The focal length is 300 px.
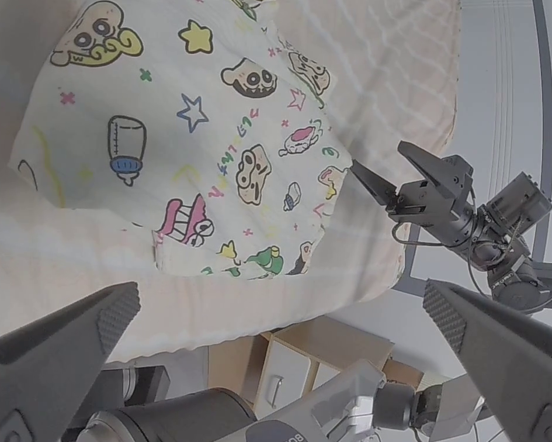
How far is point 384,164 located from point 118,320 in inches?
24.47

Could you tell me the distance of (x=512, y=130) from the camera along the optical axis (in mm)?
860

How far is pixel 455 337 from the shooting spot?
83 mm

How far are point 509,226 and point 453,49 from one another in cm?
69.7

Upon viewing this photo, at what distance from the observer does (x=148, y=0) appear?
5.28 inches

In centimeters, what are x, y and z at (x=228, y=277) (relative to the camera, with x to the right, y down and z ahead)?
(-4.8, 5.7, 31.0)

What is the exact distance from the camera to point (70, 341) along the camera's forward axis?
0.212 feet

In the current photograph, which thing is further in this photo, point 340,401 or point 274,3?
point 340,401

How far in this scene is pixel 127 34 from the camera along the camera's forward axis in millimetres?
130

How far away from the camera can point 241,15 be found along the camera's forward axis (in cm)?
18.4

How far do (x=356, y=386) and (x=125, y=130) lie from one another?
1.721 ft

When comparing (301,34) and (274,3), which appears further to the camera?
(301,34)

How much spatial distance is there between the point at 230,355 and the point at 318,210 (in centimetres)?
93.2

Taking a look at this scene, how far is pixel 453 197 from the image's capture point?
266 mm

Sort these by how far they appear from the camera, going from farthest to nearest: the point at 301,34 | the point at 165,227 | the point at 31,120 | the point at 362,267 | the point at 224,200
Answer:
1. the point at 362,267
2. the point at 301,34
3. the point at 224,200
4. the point at 165,227
5. the point at 31,120

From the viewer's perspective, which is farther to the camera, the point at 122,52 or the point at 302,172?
the point at 302,172

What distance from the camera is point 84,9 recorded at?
12.2 cm

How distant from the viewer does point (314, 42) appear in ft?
1.07

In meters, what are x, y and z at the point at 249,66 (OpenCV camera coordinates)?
(-0.020, -0.108, 0.194)

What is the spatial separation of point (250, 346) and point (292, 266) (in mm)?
973

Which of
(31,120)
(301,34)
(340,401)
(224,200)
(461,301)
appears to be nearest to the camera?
(461,301)

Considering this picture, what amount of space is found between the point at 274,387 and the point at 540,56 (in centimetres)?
157.0

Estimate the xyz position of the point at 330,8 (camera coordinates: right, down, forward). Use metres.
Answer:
(0.075, -0.282, 0.338)
